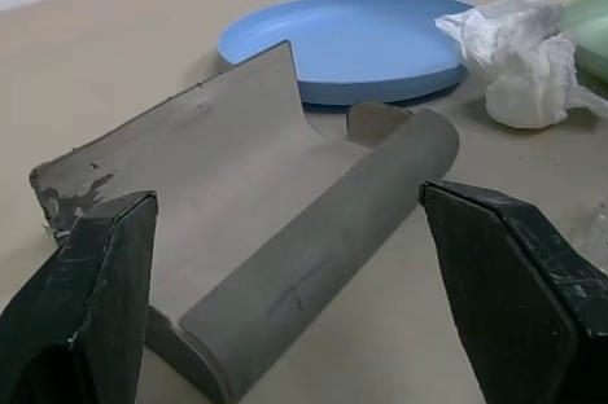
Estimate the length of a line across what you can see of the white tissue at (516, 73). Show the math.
True span ≈ 4.8 cm
Opposite edges: (486, 91), (572, 41)
Span in pixels = √((572 - 486)² + (91 - 41)²) = 99 px
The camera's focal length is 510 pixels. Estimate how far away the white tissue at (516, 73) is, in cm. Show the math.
Distance from the camera = focal length · true span / span in pixels = 510 · 4.8 / 99 = 24.7 cm
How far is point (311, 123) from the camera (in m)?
0.28
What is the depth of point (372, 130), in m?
0.25
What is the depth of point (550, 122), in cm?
25.1
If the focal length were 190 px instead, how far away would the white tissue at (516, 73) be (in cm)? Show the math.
Distance from the camera = focal length · true span / span in pixels = 190 · 4.8 / 99 = 9.2 cm
